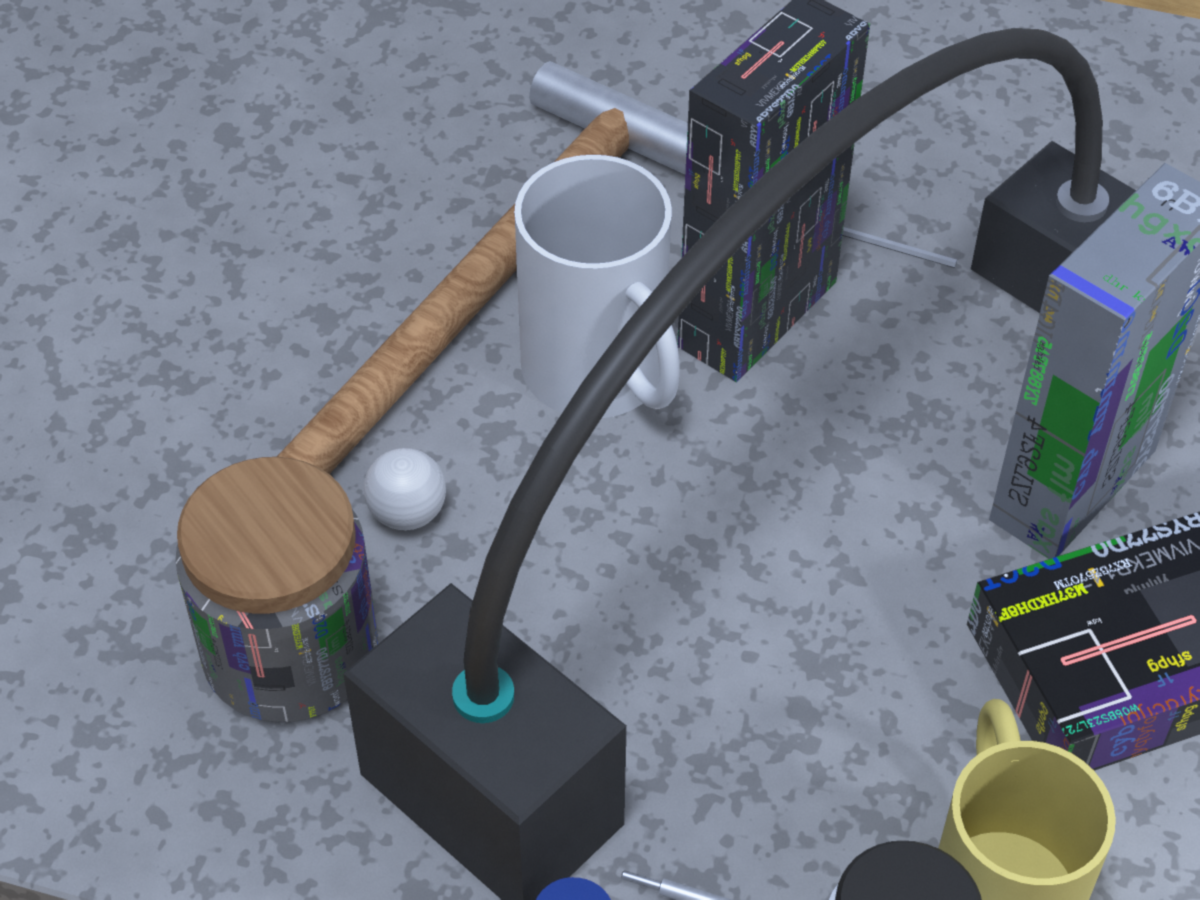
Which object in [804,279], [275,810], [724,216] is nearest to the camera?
[724,216]

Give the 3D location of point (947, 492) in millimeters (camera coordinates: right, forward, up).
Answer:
(172, 1075, -21)

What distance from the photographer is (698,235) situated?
1056mm

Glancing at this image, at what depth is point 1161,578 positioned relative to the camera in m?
0.998

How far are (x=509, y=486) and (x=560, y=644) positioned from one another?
0.317ft

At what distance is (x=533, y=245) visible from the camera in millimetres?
1023

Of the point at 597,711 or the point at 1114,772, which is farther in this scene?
the point at 1114,772

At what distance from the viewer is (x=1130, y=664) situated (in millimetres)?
970

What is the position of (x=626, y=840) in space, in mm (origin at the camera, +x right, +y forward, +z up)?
(12, 957, -173)

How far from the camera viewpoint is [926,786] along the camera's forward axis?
3.196 feet

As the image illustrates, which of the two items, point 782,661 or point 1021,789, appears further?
point 782,661

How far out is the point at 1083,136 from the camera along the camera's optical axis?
1087 mm

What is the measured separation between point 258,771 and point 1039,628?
1.178ft

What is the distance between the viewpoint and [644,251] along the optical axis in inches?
40.18

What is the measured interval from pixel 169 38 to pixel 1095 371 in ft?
2.015

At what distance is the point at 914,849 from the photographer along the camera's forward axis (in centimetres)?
84.5

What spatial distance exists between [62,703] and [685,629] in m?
0.291
